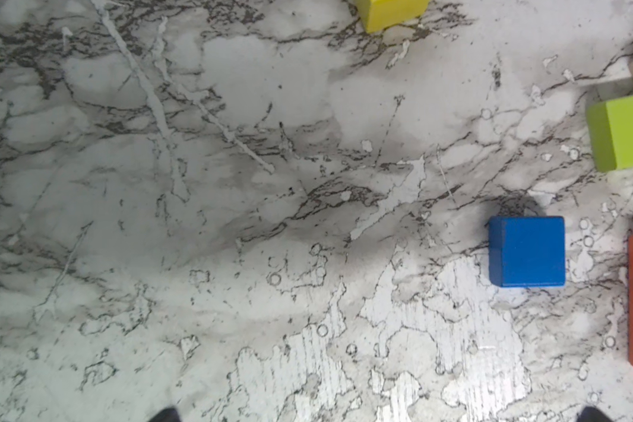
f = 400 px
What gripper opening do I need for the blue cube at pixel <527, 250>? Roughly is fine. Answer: 0.03 m.
